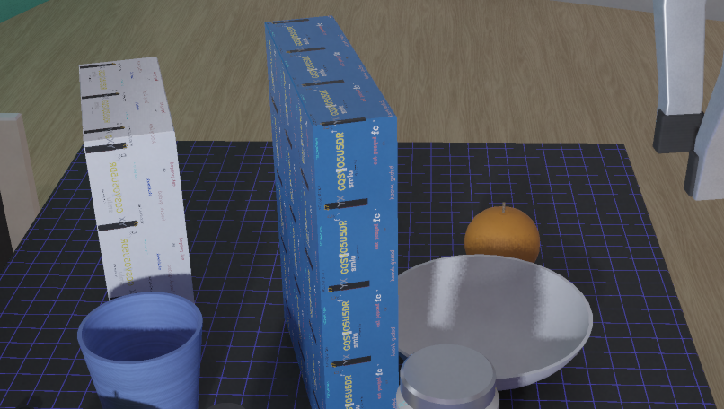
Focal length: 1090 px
Operator: Quick one: depth of the surface at (x=458, y=335)? A rough figure will do.
Robot: 93 cm, roughly.
Operator: The bowl at (x=494, y=314) and the surface at (x=655, y=154): which one is nearer to the camera?
Robot: The bowl at (x=494, y=314) sits closer.
Operator: What's the depth to the box at (x=135, y=178)? A rough figure will do.
Robot: Looks like 83 cm.
Operator: What distance is the surface at (x=96, y=267) from the camera at? A rough figure will do.
Robot: Estimated at 104 cm.
Operator: farther from camera: the surface at (x=516, y=227) than the surface at (x=234, y=189)?
Robot: No
Operator: How far off is the surface at (x=542, y=314) from whoever took this picture? A rough figure will do.
Robot: It's about 93 cm away.
Operator: How far is the box at (x=135, y=178) to the bowl at (x=494, y=314)? A rough figure will do.
Robot: Estimated: 33 cm.
Operator: is the surface at (x=30, y=254) further away than 55 cm from cam
Robot: Yes
